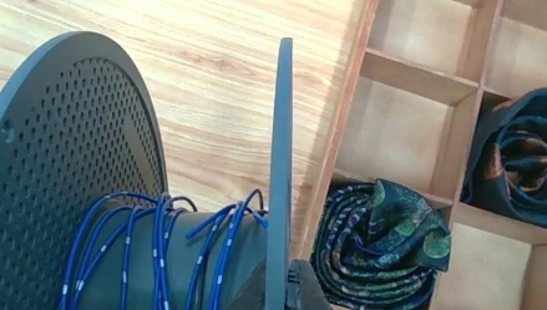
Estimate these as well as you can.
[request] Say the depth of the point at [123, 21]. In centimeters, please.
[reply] 41.0 centimeters
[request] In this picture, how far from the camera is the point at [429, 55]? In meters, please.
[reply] 0.411 meters
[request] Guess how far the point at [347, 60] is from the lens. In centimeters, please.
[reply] 41.0 centimeters
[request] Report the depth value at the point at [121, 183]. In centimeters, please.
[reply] 18.7 centimeters
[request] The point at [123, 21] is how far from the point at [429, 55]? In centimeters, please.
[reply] 22.9 centimeters
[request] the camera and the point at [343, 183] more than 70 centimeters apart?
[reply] No
